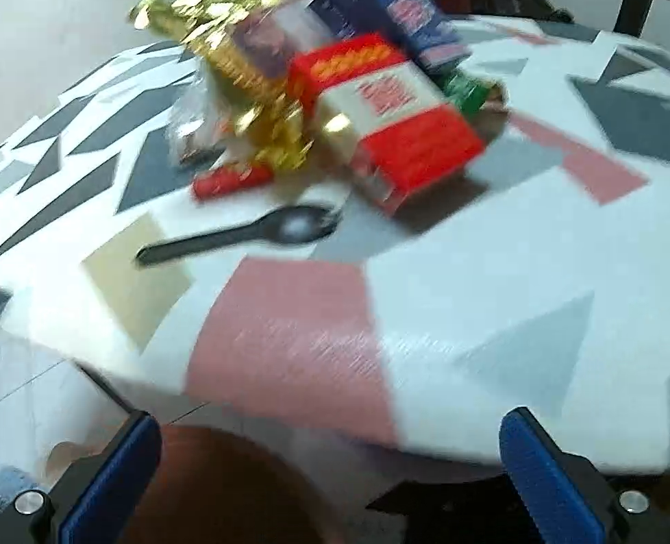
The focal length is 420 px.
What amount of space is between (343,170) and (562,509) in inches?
7.63

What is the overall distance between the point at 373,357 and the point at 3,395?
3.498 feet

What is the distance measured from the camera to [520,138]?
0.751ft

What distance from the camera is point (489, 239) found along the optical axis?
6.76 inches

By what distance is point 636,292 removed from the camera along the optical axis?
139 mm

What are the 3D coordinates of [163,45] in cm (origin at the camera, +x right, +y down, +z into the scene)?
(-30.5, -41.1, 63.5)

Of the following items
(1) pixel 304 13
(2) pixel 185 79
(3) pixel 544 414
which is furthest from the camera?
(2) pixel 185 79

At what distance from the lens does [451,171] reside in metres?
0.18

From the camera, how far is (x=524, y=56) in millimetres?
346

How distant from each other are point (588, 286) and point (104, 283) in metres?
0.23

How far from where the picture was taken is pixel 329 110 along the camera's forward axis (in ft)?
0.59

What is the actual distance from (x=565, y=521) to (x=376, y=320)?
9.9cm

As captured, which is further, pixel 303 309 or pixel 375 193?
pixel 375 193

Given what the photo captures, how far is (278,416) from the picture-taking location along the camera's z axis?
0.470ft

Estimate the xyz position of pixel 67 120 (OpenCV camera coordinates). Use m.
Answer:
(-0.342, -0.200, 0.439)

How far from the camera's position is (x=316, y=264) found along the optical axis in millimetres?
178

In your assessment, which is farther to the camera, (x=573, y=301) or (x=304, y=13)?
(x=304, y=13)

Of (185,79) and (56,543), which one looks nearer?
(56,543)

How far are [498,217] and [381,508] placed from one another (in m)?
0.45

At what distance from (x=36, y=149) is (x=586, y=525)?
0.56 meters

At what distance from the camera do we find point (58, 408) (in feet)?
2.38

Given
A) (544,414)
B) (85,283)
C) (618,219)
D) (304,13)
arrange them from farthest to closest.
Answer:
1. (304,13)
2. (85,283)
3. (618,219)
4. (544,414)

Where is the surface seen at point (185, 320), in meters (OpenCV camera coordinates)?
(-0.063, 0.020, 0.169)
